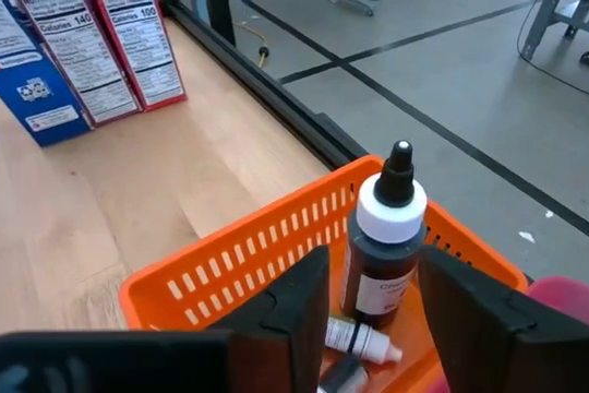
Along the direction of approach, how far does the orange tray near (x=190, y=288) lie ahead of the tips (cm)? 5.4 cm from the fingertips.
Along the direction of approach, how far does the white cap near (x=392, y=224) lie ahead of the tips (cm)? 2.5 cm from the fingertips.
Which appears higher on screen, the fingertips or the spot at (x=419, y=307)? In the photo, the fingertips appear higher than the spot at (x=419, y=307).
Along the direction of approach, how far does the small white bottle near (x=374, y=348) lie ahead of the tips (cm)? 4.3 cm from the fingertips.
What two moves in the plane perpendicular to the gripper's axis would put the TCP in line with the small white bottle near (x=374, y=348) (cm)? You'd move 0.7 cm right and 7.6 cm down.
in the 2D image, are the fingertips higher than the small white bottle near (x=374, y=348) Yes.
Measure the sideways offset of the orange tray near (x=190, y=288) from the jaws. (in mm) That's 85 mm left.
